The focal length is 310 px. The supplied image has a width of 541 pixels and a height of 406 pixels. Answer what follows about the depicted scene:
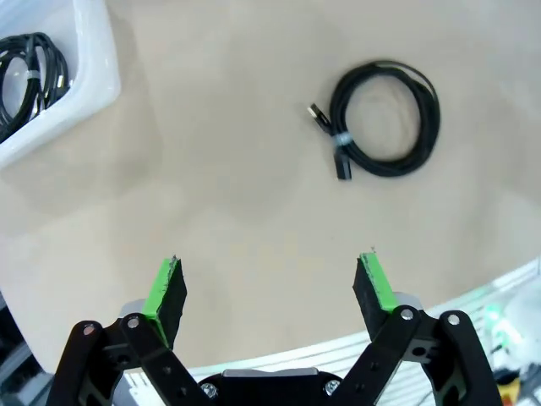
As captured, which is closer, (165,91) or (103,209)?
(165,91)

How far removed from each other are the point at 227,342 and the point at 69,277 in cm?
24.9

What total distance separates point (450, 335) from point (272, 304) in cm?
30.8

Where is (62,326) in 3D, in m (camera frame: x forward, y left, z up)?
(0.391, 0.338, -0.192)

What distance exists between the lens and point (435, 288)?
373 mm

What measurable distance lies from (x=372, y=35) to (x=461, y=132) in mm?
169

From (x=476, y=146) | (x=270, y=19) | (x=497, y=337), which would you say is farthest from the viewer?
(x=497, y=337)

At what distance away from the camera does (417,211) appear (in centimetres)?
35.5

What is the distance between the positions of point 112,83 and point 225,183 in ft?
0.594

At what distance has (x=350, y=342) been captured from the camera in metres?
0.552

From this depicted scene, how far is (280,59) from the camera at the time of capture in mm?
323

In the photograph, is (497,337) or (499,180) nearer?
(499,180)

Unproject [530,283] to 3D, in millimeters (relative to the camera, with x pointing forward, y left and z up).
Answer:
(516, -613, -178)

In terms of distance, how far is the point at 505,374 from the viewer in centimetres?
55.0

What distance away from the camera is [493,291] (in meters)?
0.533

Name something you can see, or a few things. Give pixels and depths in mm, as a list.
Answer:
- bin [93,58]: 227 mm

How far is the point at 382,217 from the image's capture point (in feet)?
1.167

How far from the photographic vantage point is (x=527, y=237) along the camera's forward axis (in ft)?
1.185
